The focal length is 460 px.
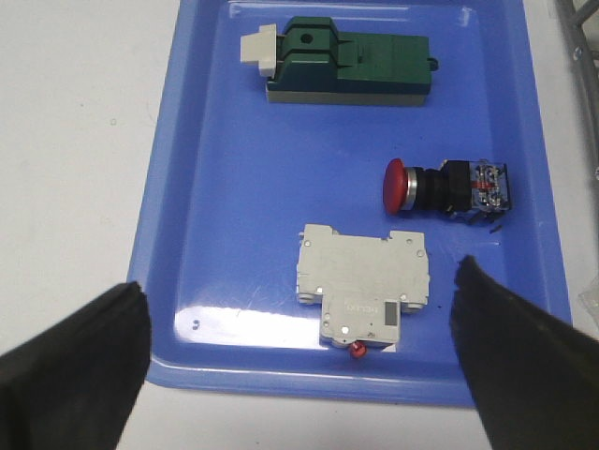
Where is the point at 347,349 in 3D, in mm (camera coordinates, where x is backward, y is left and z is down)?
(-277, -29, 87)

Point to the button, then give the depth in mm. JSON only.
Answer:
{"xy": [448, 186], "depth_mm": 297}

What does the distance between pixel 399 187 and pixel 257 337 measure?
13.0 cm

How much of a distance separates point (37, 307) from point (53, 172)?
0.098m

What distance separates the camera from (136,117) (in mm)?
356

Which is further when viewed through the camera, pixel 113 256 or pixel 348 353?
pixel 113 256

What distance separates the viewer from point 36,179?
33.9cm

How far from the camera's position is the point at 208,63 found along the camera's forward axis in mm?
364

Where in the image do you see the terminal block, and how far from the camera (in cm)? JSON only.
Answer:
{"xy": [364, 282], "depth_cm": 26.8}

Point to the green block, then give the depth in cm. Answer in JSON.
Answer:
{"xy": [346, 64], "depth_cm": 33.0}

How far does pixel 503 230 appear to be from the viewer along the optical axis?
31.3cm

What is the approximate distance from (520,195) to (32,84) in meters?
0.375

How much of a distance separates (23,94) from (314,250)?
27.0cm

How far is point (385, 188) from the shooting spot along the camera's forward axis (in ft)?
1.043

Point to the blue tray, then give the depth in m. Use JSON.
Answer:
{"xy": [235, 159], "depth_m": 0.338}

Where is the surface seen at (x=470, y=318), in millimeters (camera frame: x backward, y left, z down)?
(-102, -37, 25)

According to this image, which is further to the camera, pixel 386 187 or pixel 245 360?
pixel 386 187

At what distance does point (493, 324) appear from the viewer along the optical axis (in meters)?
0.092

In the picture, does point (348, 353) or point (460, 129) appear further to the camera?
point (460, 129)

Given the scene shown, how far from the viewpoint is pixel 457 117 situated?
348mm

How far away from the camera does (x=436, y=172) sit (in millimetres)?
301
